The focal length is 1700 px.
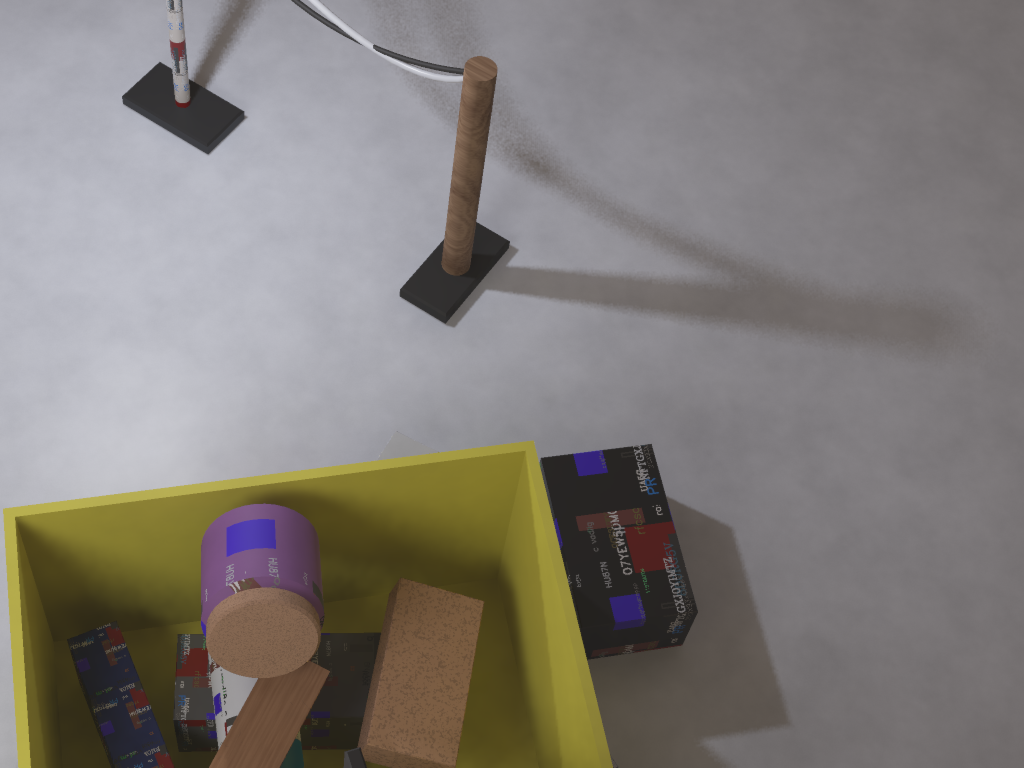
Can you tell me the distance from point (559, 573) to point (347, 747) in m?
0.261

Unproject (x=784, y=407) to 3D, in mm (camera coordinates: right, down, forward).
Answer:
(250, 22, 1561)

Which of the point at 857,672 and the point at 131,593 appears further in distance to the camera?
the point at 857,672

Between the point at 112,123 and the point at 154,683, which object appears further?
the point at 112,123

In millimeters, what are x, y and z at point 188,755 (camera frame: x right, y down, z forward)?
(-252, 290, 1328)

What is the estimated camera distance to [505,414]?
1.526 m

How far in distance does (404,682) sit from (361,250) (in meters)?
0.493

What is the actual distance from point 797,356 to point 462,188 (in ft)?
1.185

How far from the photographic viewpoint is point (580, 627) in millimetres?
1351

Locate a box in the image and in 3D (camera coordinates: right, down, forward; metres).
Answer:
(421, 677), at (-0.067, 0.218, 1.266)

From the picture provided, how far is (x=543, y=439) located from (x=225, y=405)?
28.2cm

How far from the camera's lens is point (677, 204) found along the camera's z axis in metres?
1.674

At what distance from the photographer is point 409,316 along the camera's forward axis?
1571 mm

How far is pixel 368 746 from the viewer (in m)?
1.230

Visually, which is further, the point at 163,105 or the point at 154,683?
the point at 163,105

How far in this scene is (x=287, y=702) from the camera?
118.7 cm

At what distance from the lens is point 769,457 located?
1.531 meters

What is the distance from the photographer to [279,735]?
1175mm
